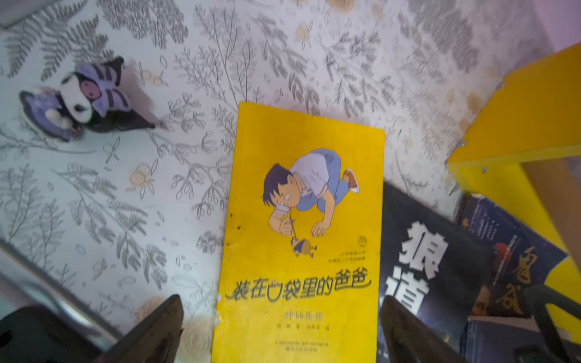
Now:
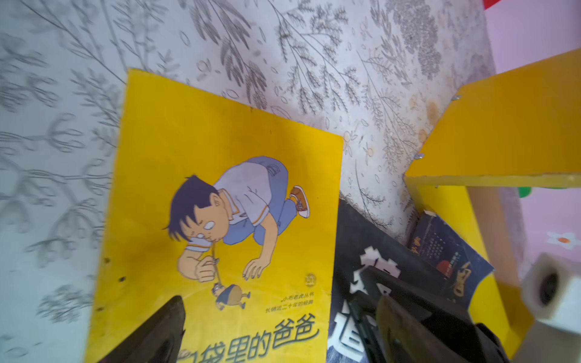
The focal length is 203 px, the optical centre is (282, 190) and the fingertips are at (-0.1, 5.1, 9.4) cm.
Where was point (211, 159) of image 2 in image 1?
[287, 152]
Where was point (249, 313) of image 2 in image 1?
[316, 261]
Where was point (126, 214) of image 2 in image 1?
[240, 187]
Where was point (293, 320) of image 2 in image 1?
[349, 270]
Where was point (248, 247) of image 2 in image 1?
[314, 213]
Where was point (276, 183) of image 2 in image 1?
[332, 167]
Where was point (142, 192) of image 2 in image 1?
[248, 174]
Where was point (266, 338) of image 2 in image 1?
[329, 281]
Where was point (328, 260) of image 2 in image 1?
[376, 227]
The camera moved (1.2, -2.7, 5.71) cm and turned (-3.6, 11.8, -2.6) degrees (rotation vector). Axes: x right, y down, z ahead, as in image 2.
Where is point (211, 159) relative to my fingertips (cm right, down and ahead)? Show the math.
Same point in image 1: (287, 152)
Lens distortion: small
Corrected for the turn = (287, 152) rotated by (3.6, -11.8, 2.6) degrees = (247, 137)
Shift in x = 247 - 211 = 36 px
Pixels from centre = 247 - 282 = -35 px
Depth = (focal length × move right - pixels from centre × move ahead) / shift = (203 × 1.2 - (-35) × 5.71) / 36 = (243.6 - (-199.85)) / 36 = 443.45 / 36 = 12.3 cm
Right of the camera ≈ -4.3 cm
Down from the camera ≈ -1.7 cm
From the fingertips = (right, down, depth) - fingertips = (-4.3, -1.7, 12.3) - (-0.1, 5.1, 9.4) = (-4.2, -6.8, 2.9) cm
Would closing now pinch that exact spot? no
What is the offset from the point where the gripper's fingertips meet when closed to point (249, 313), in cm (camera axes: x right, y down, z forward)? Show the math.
Same point in image 1: (316, 261)
Lens distortion: small
Corrected for the turn = (316, 261) rotated by (3.6, -11.8, 2.6) degrees = (271, 247)
Shift in y = 247 - 313 = -66 px
Pixels from centre = 247 - 190 = 57 px
Depth = (focal length × move down - pixels from centre × move ahead) / shift = (203 × (-2.7) - 57 × 5.71) / (-66) = (-548.1 - 325.47) / (-66) = -873.57 / (-66) = 13.2 cm
Right of the camera ≈ -2.1 cm
Down from the camera ≈ 7.4 cm
From the fingertips = (right, down, depth) - fingertips = (-2.1, 7.4, 13.2) - (-0.1, 5.1, 9.4) = (-2.0, 2.3, 3.8) cm
Would closing now pinch that exact spot? no
